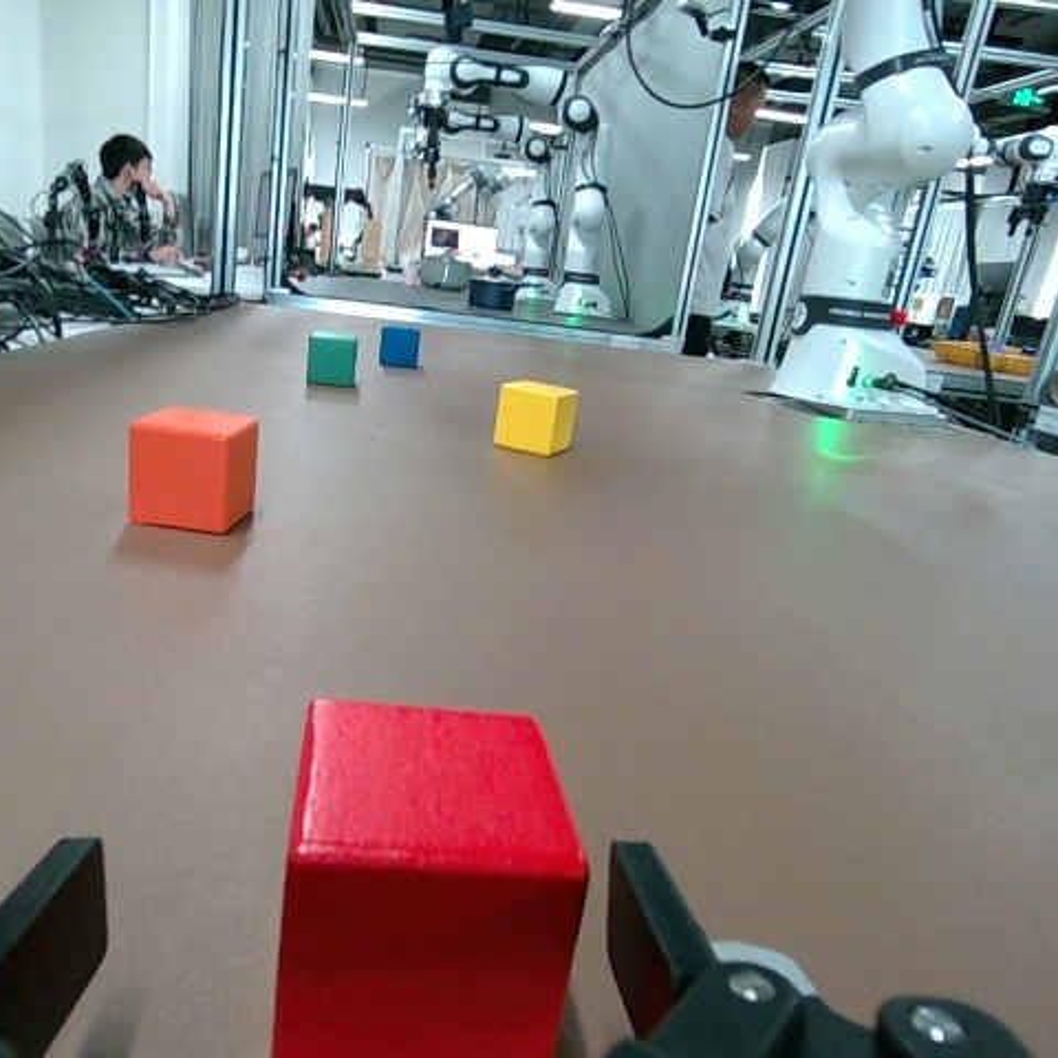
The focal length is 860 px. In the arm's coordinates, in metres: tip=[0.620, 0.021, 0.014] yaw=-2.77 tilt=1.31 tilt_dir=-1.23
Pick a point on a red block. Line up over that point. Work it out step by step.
Red block: pixel (437, 860)
Where the gripper would land: (358, 861)
Gap right in the picture ≈ 0.012 m
Gap up in the picture ≈ -0.023 m
Picture right, in the arm's axes = (cos(yaw), sin(yaw)) = (cos(-2.77), sin(-2.77)) = (-0.932, -0.363)
Picture up, in the arm's axes = (-sin(yaw), cos(yaw)) = (0.363, -0.932)
Move = gap right × picture right + gap up × picture up = 0.012 × (-0.932, -0.363) + (-0.023) × (0.363, -0.932) = (-0.020, 0.017) m
Goal = tip + move = (0.620, 0.021) + (-0.020, 0.017) = (0.600, 0.038) m
Length of the move = √((-0.020)² + 0.017²) = 0.026 m
Lined up before the move (within 0.02 m)? 0.026 ≥ 0.02, so no
